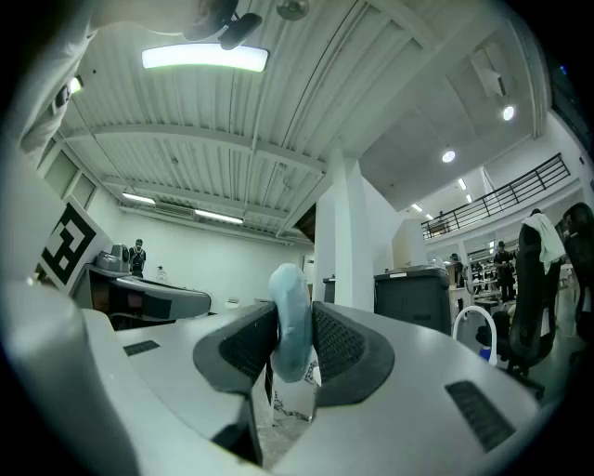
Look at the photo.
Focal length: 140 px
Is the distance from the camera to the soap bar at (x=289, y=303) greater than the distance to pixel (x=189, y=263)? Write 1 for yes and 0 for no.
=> 0
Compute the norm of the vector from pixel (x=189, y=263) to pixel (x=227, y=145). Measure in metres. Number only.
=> 3.633
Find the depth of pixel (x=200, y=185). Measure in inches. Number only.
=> 100.3
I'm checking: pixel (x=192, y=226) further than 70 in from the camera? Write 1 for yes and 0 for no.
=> 1
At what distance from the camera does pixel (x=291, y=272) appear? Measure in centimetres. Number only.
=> 10.0
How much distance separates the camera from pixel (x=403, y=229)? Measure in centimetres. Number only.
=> 189.4
